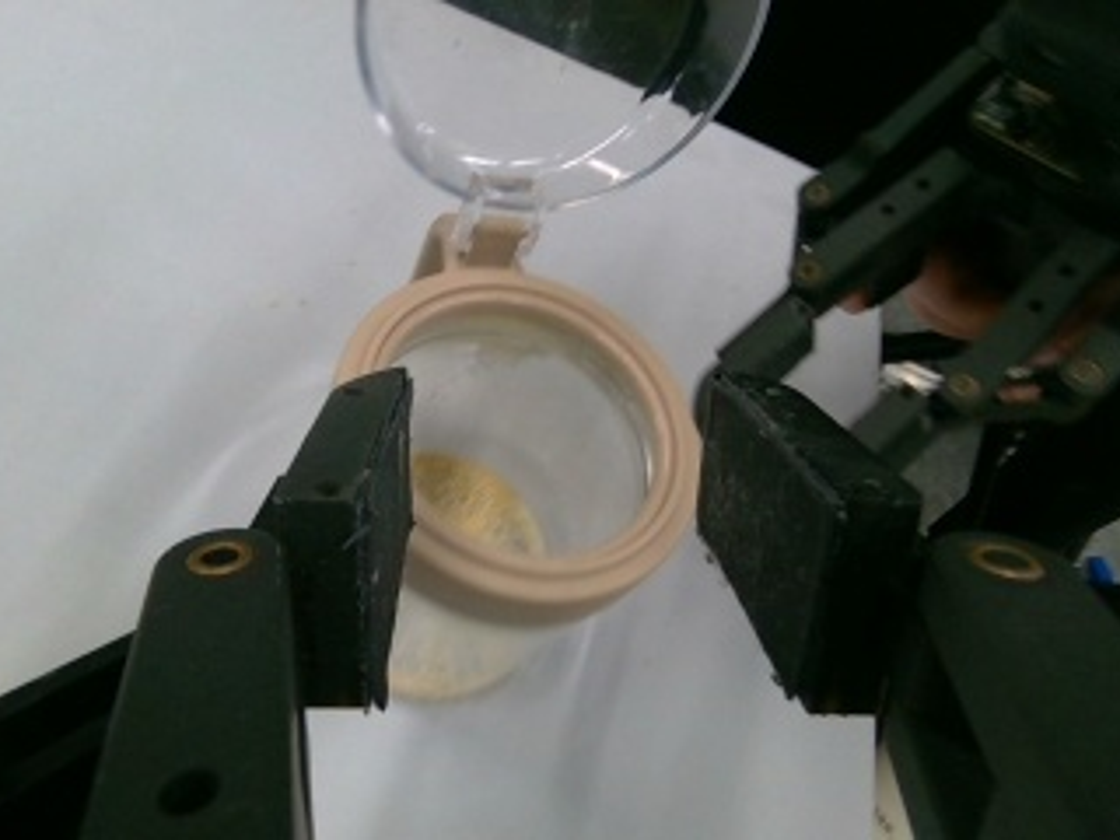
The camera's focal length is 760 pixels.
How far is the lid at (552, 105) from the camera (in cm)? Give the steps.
True size: about 7.0 cm
Endpoints: (376, 105), (719, 105)
Apparent size = 719 - 376 = 343 px
Distance from the camera = focal length * true size / apparent size = 760 * 7.0 / 343 = 15.5 cm
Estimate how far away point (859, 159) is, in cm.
19.6
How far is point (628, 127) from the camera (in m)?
0.164
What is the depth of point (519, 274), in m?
0.178
